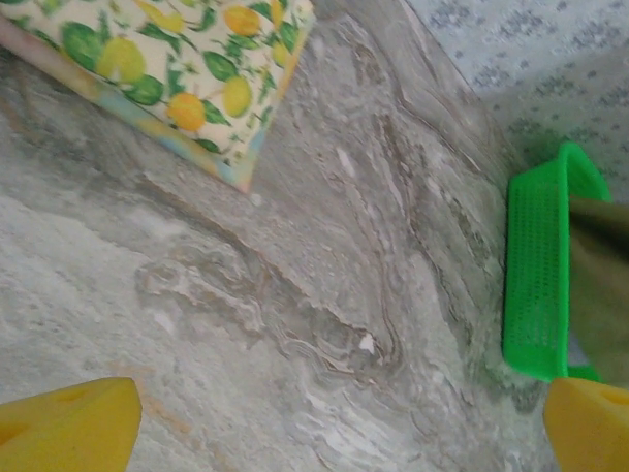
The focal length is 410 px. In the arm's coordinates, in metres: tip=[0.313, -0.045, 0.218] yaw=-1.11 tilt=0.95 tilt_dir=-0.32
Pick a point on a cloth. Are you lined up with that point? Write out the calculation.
Cloth: pixel (200, 69)
Where the gripper would land, going straight down: (102, 350)
Gap right in the image ≈ 0.025 m
Gap up in the image ≈ 0.164 m
Image right, in the arm's axes = (cos(yaw), sin(yaw)) = (cos(-1.11), sin(-1.11)) = (0.445, -0.896)
Image up, in the arm's axes = (-sin(yaw), cos(yaw)) = (0.896, 0.445)
Move = gap right × image right + gap up × image up = 0.025 × (0.445, -0.896) + 0.164 × (0.896, 0.445) = (0.158, 0.051) m
New position = tip + move = (0.313, -0.045) + (0.158, 0.051) = (0.471, 0.006) m
Length of the move = √(0.158² + 0.051²) = 0.166 m
Lined up (within 0.02 m)? 0.166 ≥ 0.02, so no
